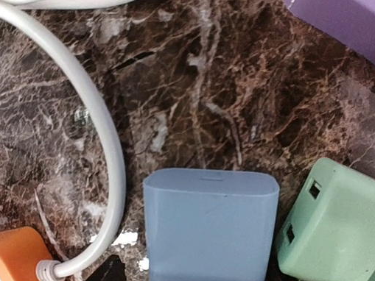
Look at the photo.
Query: Could you estimate how far the blue plug at (x=210, y=236) is from the camera?
Result: ~70 millimetres
Query: Order point (x=169, y=265) and point (x=151, y=97) by distance to the camera: which is closest?
Result: Point (x=169, y=265)
Query: Distance of the green plug at (x=346, y=230) from the lens?
Result: ~63 millimetres
Query: How far is point (x=200, y=234) from where the picture was taken?
Result: ~71 millimetres
Query: From where this photo was taken, how far away is point (x=97, y=15)?
Result: ~97 millimetres
Query: What's the camera depth reading for point (x=210, y=13)?
Result: ~88 millimetres
